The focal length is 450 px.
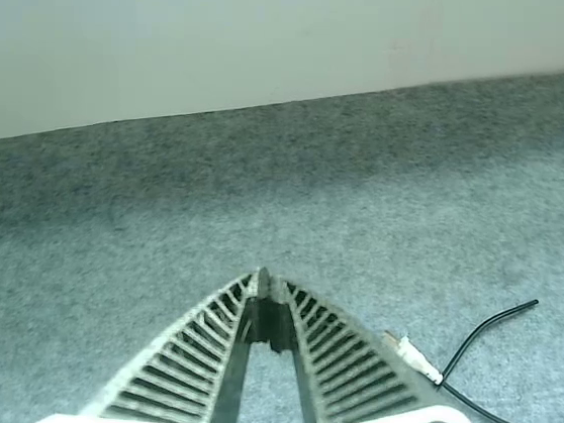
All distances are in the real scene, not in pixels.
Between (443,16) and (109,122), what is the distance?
328 millimetres

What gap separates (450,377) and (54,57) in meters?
0.402

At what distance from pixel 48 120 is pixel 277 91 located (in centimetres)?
21.5

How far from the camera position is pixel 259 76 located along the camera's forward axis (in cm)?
42.7

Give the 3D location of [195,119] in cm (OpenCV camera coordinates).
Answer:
(-8.4, -9.0, 45.1)

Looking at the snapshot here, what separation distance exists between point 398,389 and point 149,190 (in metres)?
0.365

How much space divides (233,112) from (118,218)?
148 millimetres

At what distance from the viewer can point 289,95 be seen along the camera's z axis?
1.483 feet

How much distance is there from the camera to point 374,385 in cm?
8.8

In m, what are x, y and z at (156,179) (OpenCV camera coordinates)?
(-0.114, -0.030, 0.423)

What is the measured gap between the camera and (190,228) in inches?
15.80

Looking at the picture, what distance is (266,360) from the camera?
1.156 ft

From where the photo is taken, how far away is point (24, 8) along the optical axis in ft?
1.109

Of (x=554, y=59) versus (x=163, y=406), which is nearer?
(x=163, y=406)

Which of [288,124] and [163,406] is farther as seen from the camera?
[288,124]

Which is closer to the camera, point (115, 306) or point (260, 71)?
point (115, 306)

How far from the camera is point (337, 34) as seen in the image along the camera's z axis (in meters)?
0.401

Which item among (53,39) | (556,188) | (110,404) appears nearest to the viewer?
(110,404)

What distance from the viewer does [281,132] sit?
443 millimetres

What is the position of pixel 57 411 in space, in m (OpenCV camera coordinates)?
(-0.161, 0.143, 0.341)

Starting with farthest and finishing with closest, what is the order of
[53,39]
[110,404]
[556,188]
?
[556,188], [53,39], [110,404]

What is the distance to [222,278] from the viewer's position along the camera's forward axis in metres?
0.381

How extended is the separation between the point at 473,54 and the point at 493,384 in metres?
0.308
